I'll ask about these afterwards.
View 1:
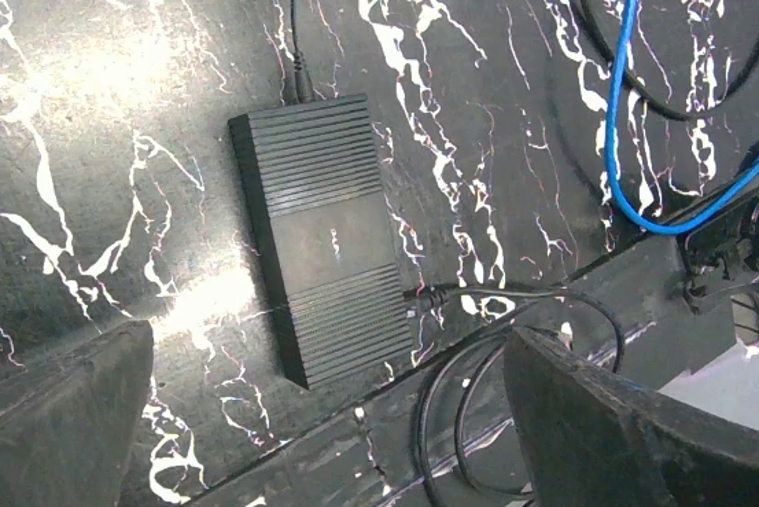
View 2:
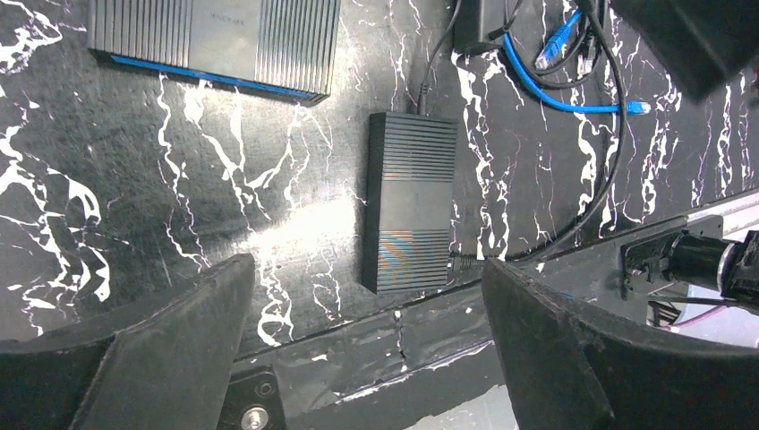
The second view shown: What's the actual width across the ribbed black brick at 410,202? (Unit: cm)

7.2 cm

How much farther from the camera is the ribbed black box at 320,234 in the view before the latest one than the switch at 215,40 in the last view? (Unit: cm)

6.7 cm

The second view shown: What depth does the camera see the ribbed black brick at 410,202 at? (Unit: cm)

30.0 cm

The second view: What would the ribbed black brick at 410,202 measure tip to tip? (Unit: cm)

13.6 cm

